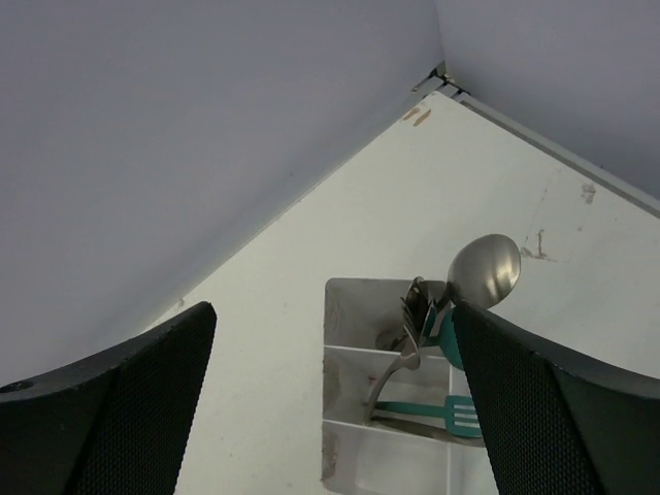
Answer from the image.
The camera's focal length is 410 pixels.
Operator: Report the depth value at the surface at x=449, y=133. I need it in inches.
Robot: 19.8in
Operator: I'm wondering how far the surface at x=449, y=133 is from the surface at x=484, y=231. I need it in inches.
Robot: 5.9in
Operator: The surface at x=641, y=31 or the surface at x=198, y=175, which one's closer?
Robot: The surface at x=641, y=31
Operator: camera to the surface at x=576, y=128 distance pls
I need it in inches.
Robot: 17.3in
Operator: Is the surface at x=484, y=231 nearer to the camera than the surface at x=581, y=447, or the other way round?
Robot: The surface at x=581, y=447
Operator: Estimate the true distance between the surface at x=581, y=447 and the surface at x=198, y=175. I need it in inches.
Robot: 18.8in
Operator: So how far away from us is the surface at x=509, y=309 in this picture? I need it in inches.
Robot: 14.9in
